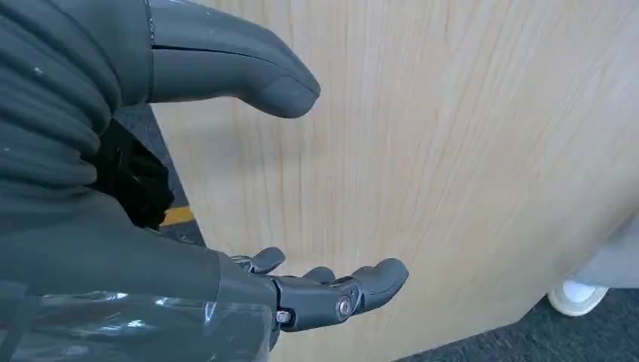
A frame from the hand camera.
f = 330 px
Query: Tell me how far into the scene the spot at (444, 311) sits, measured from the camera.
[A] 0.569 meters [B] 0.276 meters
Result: A
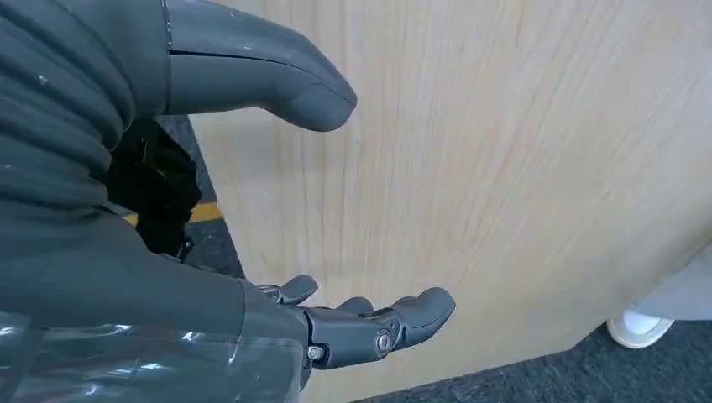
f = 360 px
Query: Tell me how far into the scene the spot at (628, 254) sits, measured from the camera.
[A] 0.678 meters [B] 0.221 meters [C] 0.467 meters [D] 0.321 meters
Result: C
